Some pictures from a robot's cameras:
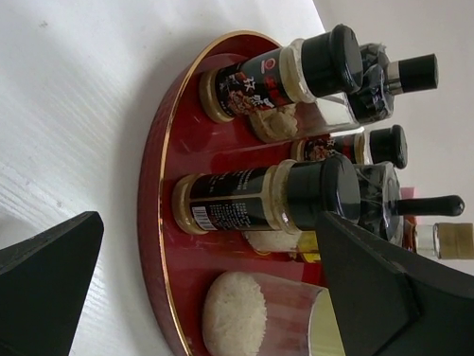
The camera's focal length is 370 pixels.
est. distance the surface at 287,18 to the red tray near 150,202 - 31.5 centimetres.
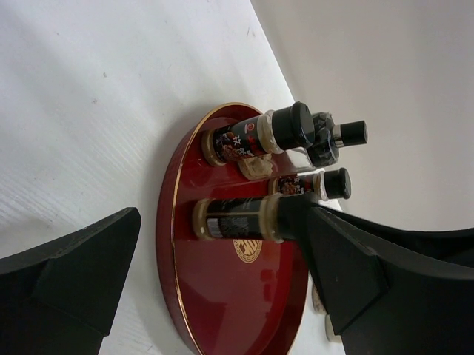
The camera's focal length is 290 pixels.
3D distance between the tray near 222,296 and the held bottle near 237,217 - 10.7 centimetres.
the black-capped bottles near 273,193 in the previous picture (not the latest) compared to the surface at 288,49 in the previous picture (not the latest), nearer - The black-capped bottles near 273,193 in the previous picture (not the latest).
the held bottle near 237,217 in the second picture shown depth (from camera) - 22.7 centimetres.
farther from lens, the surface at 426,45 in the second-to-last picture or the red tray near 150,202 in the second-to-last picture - The surface at 426,45 in the second-to-last picture.
